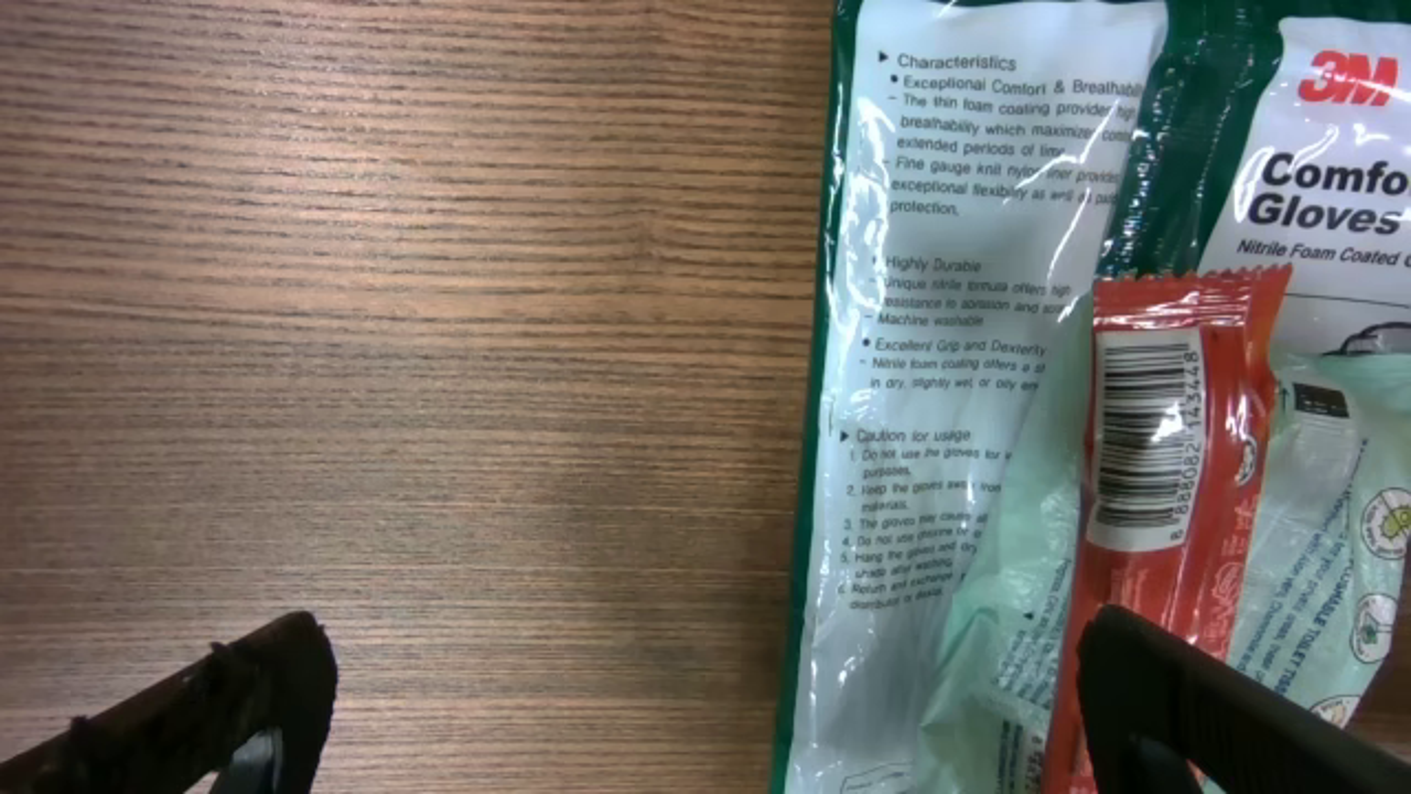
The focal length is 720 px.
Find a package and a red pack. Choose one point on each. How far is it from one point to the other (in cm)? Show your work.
Package: at (986, 89), depth ≈ 12.3 cm
Red pack: at (1182, 378), depth ≈ 9.8 cm
Difference across the image ≈ 5.4 cm
Depth difference = 12.3 - 9.8 = 2.5 cm
Straight-line distance = √(difference across the image² + depth difference²) = √(5.4² + 2.5²) = 6.0 cm
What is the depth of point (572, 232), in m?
0.140
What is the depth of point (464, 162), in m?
0.136
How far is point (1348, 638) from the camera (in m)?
0.124
